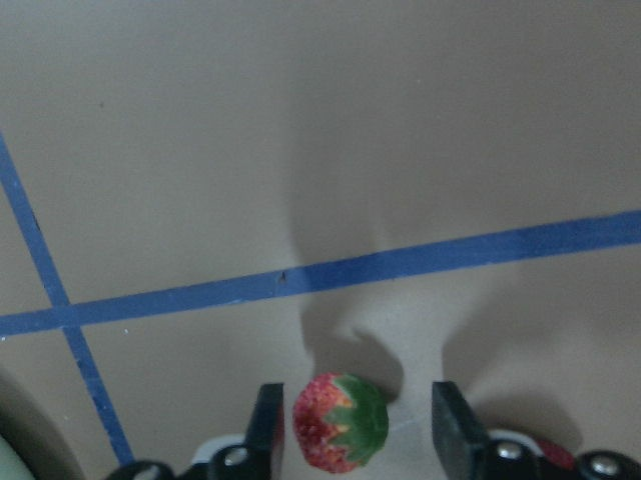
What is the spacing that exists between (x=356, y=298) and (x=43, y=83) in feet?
0.434

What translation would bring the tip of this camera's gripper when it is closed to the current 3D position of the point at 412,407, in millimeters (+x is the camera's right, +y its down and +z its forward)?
(19, 1, 3)

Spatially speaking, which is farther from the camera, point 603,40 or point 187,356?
point 187,356

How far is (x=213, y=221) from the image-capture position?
16.1 centimetres

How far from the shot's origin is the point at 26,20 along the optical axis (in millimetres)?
157

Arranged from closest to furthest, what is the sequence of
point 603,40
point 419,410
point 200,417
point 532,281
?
point 603,40
point 532,281
point 419,410
point 200,417

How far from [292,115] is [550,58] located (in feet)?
0.239

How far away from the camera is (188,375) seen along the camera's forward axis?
18.5 cm

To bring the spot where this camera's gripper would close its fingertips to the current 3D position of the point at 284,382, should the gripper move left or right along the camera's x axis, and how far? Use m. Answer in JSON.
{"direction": "left", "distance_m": 0.026}

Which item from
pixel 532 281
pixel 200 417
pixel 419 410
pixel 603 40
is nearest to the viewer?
pixel 603 40

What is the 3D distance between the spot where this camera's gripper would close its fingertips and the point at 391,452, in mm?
26

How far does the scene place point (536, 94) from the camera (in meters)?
0.125

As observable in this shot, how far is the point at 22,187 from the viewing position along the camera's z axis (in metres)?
0.178

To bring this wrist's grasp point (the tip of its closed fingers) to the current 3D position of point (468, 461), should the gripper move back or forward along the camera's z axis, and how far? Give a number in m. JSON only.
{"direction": "back", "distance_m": 0.044}

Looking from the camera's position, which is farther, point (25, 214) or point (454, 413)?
point (25, 214)

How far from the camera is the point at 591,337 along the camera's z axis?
140 mm

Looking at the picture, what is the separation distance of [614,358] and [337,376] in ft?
0.281

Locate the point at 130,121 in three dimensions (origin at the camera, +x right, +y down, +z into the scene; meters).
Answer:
(-0.065, -0.041, 0.158)

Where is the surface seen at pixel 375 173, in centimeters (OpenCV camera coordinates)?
(1.6, -2.1, 14.2)

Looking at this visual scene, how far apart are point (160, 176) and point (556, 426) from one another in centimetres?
15.7

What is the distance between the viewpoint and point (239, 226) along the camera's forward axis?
159 mm

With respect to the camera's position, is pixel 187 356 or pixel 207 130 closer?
pixel 207 130

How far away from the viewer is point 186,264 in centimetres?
16.9

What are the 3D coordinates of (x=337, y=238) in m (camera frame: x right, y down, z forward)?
(0.005, -0.001, 0.151)

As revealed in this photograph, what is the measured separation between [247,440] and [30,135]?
136 millimetres

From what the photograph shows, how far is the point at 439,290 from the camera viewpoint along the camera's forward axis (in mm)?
148

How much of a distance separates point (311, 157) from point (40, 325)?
14.2 cm
